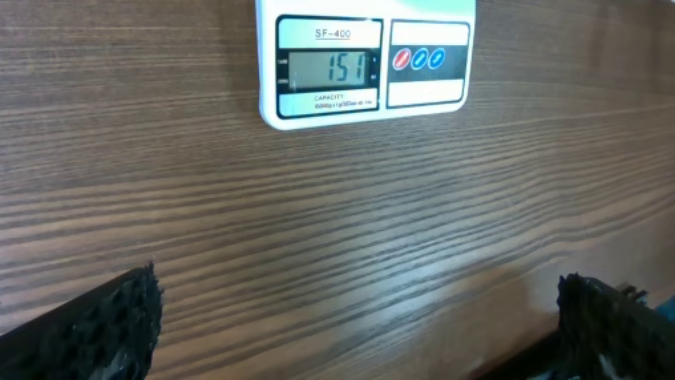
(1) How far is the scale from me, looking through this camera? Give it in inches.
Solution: 10 inches.
